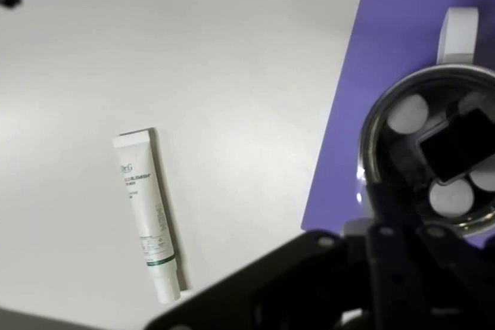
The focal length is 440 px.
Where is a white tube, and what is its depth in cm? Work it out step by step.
Location: (132, 143)
Edge pixels: (129, 133), (171, 301)
Size in pixels = sqrt((171 - 129)^2 + (301 - 133)^2) = 173 px
Physical size: about 14.3 cm
Depth = focal length * physical size / size in pixels = 440 * 14.3 / 173 = 36.4 cm
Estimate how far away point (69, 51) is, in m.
0.356
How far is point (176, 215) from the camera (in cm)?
36.6
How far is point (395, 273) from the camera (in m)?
0.100
